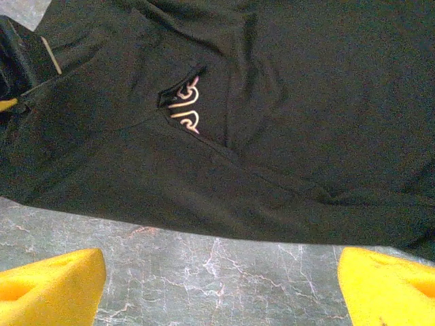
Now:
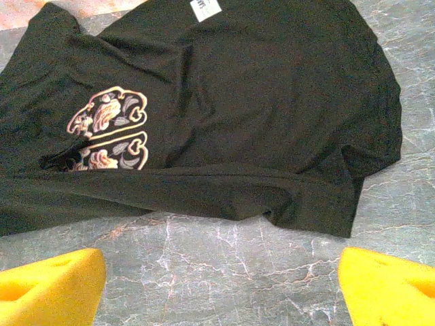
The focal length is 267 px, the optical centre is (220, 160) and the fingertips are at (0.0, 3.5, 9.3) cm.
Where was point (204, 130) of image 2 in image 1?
[275, 123]
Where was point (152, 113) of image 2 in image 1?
[205, 91]
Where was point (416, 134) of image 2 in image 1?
out of view
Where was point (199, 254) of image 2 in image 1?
[255, 264]
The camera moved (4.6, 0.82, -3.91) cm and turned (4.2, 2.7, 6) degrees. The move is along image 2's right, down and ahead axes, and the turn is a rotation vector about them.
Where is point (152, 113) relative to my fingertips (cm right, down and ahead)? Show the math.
Match in image 1: (205, 91)
Lens distortion: small
With the camera's turn undone = (205, 91) rotated by (-4.2, -2.7, -6) degrees = (187, 114)
Disparity in x = 187 - 152 = 35 px
Pixels from centre = 187 - 220 = -33 px
Depth = (focal length · move right - pixels from centre · move ahead) / disparity = (267 · 4.6 - (-33) · (-3.91)) / 35 = (1228.2 - 129.03) / 35 = 1099.17 / 35 = 31.4 cm
Right of the camera = (x - centre x) · depth / focal length = (152 - 220) · 31.4 / 267 = -8.0 cm
Down from the camera = (y - centre y) · depth / focal length = (113 - 160) · 31.4 / 267 = -5.5 cm
Offset = (right, down, depth) - fingertips = (-8.0, -5.5, 31.4) - (0.0, 3.5, 9.3) = (-8.0, -9.0, 22.1) cm
Would closing now pinch that exact spot? no
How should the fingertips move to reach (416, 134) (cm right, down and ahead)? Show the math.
Match in image 1: out of view, so can't triangulate
Estimated depth ≈ 22.3 cm
Right of the camera ≈ 16.7 cm
Down from the camera ≈ -2.2 cm
Offset = (right, down, depth) - fingertips = (16.7, -2.2, 22.3) - (0.0, 3.5, 9.3) = (16.7, -5.7, 13.0) cm
Would closing now pinch that exact spot? no
